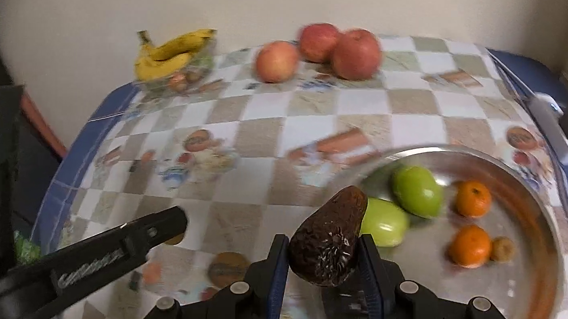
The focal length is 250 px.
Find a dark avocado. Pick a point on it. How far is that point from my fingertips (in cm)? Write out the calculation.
Where the fingertips would meet: at (322, 246), depth ≈ 12.9 cm
Dark avocado: at (322, 256), depth ≈ 10.6 cm
Ahead = object depth − fingertip depth = 10.6 − 12.9 = -2.3 cm
Right of the fingertips ≈ 0.0 cm
Down from the fingertips ≈ -0.2 cm
Total distance = √(ahead² + right² + down²) = √((-2.3)² + 0.0² + (-0.2)²) = 2.3 cm
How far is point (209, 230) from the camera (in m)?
0.242
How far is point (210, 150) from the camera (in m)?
0.307
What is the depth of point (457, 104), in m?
0.280
